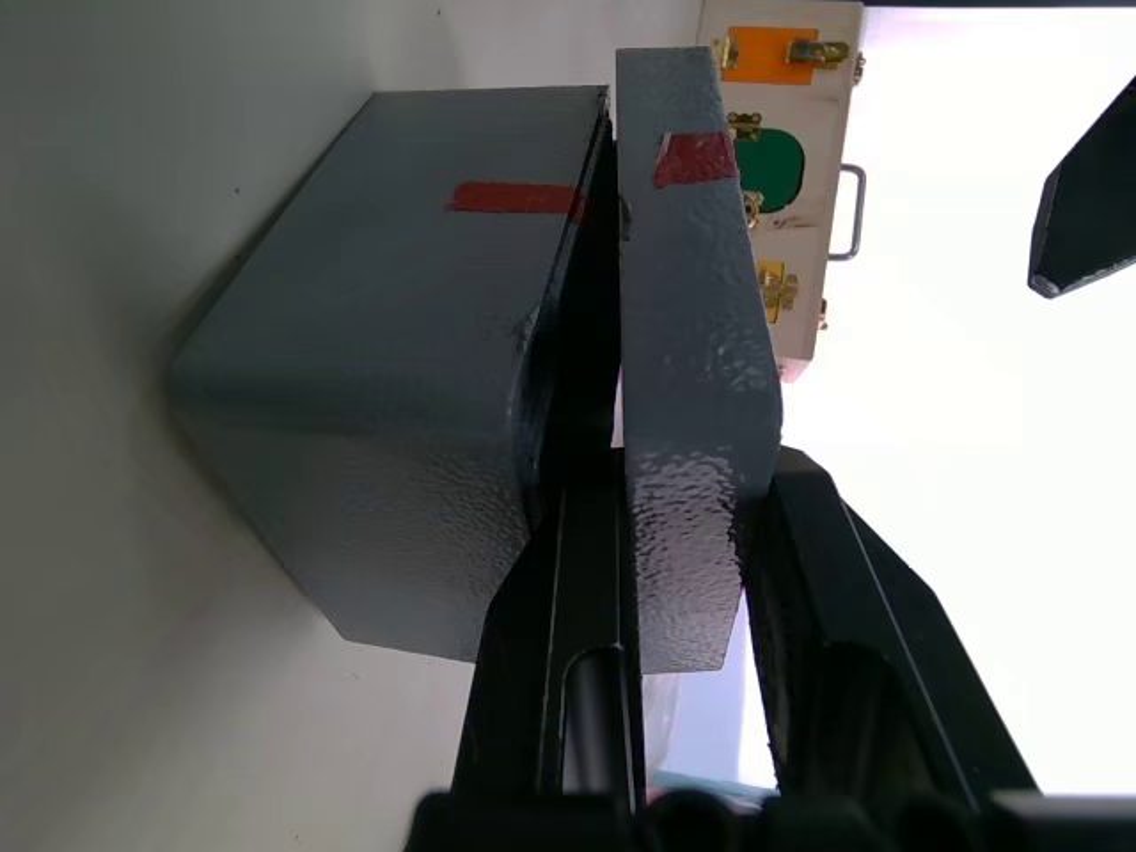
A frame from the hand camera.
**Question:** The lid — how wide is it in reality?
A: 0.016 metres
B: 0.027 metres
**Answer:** A

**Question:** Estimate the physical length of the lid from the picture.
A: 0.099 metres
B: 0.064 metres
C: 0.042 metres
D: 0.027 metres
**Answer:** A

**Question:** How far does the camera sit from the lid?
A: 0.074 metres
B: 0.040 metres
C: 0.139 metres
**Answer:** A

